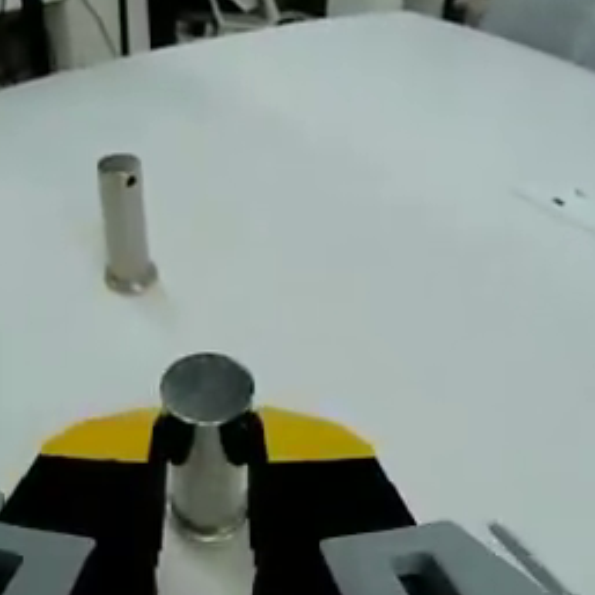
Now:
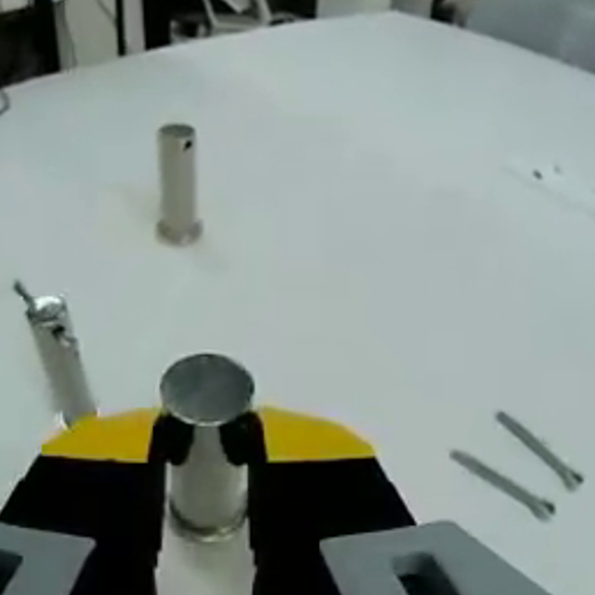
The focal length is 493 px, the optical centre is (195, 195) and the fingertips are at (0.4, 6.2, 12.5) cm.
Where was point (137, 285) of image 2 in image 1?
[86, 334]
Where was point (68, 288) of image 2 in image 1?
[16, 328]
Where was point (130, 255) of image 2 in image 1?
[79, 300]
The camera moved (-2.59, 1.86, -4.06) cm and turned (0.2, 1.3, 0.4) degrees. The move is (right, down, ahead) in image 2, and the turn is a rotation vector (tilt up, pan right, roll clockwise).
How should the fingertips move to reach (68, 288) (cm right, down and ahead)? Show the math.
Same point in image 1: (16, 328)
Lens distortion: too large to triangulate
Estimated depth ≈ 24.3 cm
Right of the camera ≈ -6.5 cm
Down from the camera ≈ 4.7 cm
Offset = (right, down, depth) − fingertips = (-6.5, 4.7, 24.3) − (0.4, 6.2, 12.5) = (-6.9, -1.5, 11.8) cm
Is that point where the fingertips would close? no
